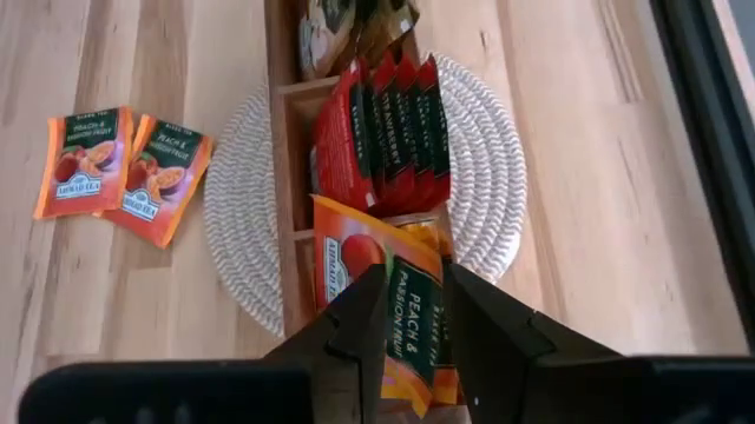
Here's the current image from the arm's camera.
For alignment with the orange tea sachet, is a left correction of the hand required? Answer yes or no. yes
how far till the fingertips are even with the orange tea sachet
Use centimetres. 4.0
